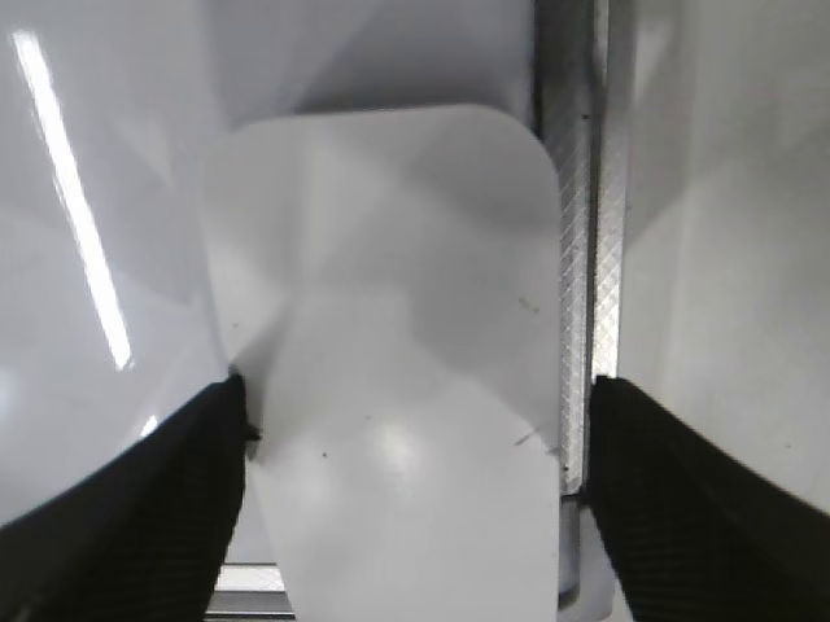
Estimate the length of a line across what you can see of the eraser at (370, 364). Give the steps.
True span ≈ 6.3 cm
Opposite edges: (234, 364), (557, 364)
Span in the image = 557 - 234 = 323 px
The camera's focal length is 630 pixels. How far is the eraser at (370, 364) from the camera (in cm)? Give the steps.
Depth = focal length × true span / span in the image = 630 × 6.3 / 323 = 12.3 cm
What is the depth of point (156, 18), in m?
0.132
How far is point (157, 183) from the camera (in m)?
0.148
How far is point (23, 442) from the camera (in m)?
0.189
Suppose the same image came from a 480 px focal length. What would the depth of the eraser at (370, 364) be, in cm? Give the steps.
Depth = focal length × true span / span in the image = 480 × 6.3 / 323 = 9.4 cm
